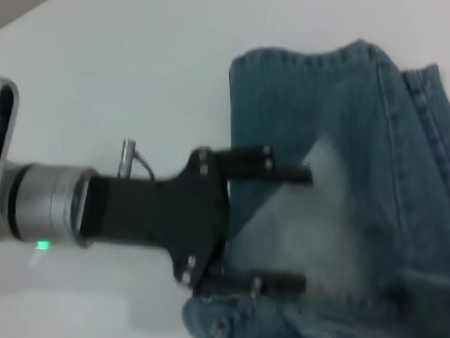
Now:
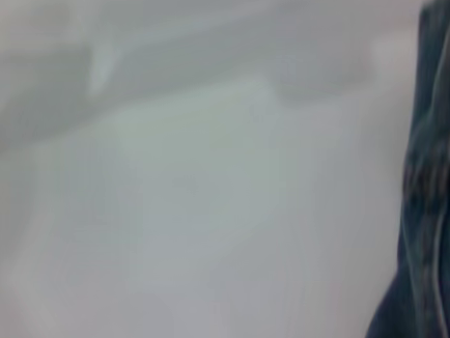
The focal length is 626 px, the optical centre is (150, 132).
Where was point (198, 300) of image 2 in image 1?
[110, 314]
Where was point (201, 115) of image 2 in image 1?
hidden
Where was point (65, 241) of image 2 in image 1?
[21, 307]
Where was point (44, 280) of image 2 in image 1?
[13, 335]
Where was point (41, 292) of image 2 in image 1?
out of view
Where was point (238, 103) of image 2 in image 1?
hidden
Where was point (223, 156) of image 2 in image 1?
hidden
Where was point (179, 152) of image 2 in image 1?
hidden
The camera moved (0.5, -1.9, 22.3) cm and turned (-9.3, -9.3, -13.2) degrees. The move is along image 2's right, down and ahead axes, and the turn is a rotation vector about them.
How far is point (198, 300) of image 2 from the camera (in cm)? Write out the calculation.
In image 1: (110, 314)
Lens distortion: small
Without the rotation = (110, 314) rotated by (9.3, 9.3, 13.2) degrees = (183, 206)
Parallax in y = 206 - 300 = -94 px
Pixels from centre = 206 - 132 = 74 px
Depth = (focal length * move down - pixels from centre * move ahead) / parallax = (626 * (-1.9) - 74 * 22.3) / (-94) = (-1189.4 - 1650.2) / (-94) = -2839.6 / (-94) = 30.2 cm
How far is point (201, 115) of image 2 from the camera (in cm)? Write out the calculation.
In image 1: hidden, so can't triangulate
Depth by eye ~ 38.5 cm
